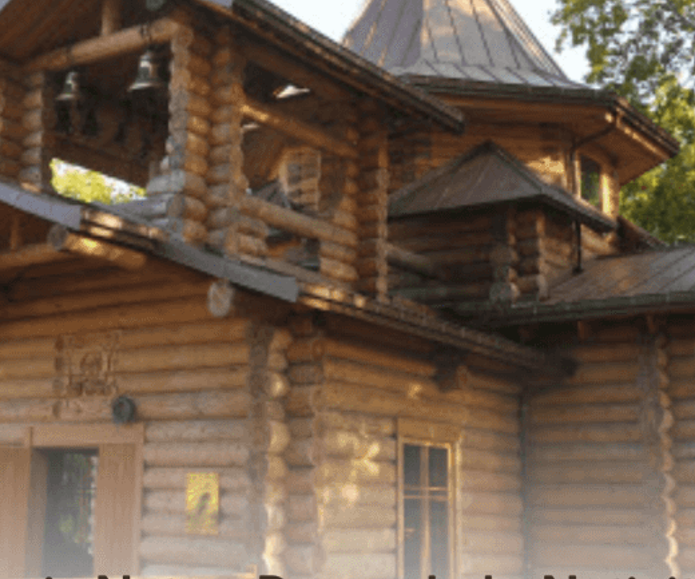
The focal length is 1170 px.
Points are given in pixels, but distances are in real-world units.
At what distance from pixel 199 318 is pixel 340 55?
9.08 feet

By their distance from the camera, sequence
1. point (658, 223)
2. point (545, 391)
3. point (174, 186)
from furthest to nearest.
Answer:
1. point (658, 223)
2. point (545, 391)
3. point (174, 186)

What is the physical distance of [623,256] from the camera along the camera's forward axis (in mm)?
15006

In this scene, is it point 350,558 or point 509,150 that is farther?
point 509,150

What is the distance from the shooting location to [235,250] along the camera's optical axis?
1007 cm

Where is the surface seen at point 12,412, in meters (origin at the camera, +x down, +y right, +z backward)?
(1.23, -3.34, -11.59)

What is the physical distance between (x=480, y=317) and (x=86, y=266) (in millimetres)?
4511

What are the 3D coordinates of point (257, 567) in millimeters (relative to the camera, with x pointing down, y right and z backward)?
(2246, -731, -9488)

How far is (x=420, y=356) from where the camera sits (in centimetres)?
1183

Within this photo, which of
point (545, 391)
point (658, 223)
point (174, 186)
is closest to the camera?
point (174, 186)

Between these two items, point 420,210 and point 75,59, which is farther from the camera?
point 420,210

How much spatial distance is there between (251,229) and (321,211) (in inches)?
62.6

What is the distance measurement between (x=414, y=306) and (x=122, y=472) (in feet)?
11.6

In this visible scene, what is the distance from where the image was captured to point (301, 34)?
10354 mm

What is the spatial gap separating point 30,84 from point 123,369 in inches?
118

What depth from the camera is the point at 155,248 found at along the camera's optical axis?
9.51 m

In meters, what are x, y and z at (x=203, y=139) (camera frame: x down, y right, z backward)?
(-1.31, -1.26, -10.19)

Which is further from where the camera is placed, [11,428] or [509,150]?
[509,150]

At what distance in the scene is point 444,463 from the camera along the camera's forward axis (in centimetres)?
1206

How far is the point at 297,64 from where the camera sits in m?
11.0

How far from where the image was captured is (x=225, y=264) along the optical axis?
9263 mm

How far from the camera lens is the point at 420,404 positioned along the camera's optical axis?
1164 centimetres

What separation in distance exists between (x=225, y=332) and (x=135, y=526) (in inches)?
75.4
